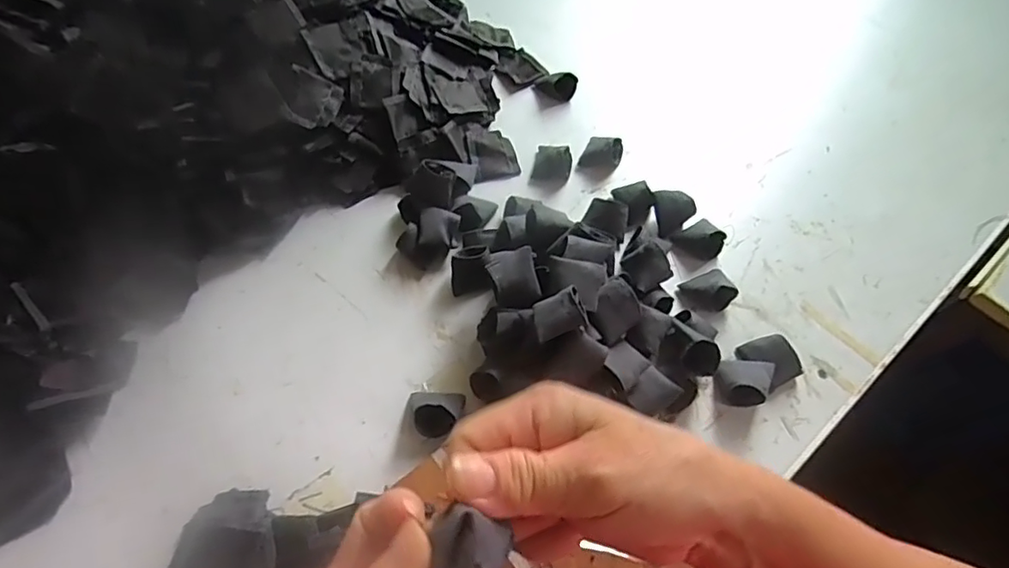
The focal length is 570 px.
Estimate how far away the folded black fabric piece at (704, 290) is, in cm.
48.9
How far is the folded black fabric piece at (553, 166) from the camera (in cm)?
56.2
